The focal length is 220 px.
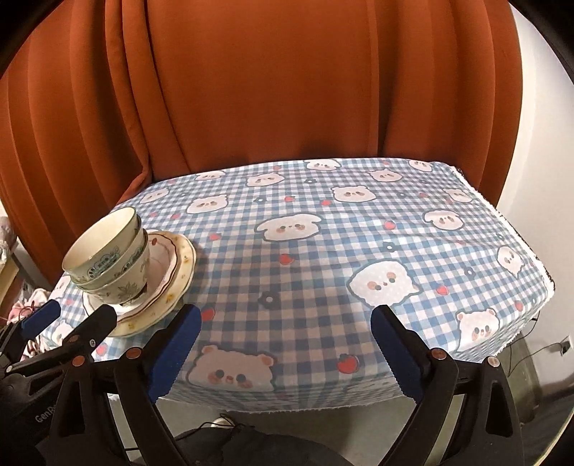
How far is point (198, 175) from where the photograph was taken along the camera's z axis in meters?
0.628

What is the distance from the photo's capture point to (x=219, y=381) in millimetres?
199

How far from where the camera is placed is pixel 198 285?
0.994ft

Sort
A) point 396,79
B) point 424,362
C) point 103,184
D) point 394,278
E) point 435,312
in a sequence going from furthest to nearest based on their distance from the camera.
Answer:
point 103,184
point 396,79
point 394,278
point 435,312
point 424,362

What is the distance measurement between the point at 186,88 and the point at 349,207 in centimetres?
53.0

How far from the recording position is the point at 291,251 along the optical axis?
1.134 ft

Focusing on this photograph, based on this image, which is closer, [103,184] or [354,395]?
[354,395]

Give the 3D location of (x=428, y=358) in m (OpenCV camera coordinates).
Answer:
(0.054, 0.043, 0.063)

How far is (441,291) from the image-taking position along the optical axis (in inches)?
10.22

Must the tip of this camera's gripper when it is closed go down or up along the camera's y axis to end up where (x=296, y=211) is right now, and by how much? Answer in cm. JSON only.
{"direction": "up", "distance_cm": 10.4}

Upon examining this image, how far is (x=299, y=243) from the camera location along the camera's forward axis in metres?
0.357

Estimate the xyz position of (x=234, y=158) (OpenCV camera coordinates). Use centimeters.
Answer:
(-15.6, -26.6, 62.1)

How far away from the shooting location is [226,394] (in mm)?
204

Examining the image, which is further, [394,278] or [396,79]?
[396,79]

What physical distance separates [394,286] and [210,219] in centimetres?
35.8

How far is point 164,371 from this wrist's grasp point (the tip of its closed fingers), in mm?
80

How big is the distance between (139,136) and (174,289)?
1.744 ft

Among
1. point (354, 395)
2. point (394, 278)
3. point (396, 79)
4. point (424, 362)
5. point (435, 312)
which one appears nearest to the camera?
point (424, 362)

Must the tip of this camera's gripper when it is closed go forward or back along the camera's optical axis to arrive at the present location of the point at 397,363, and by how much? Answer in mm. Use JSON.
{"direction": "back", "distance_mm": 52}

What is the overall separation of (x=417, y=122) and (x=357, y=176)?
30.7 centimetres

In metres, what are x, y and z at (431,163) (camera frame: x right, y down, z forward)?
(0.494, -0.277, 0.591)

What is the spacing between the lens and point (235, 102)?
19.53 inches

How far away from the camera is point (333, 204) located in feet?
1.446

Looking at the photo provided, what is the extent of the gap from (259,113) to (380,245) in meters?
0.465

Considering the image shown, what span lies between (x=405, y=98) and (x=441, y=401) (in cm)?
72.6

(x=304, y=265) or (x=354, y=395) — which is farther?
(x=304, y=265)

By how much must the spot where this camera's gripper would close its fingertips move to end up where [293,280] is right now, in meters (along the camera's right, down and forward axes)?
(0.010, 0.010, 0.172)
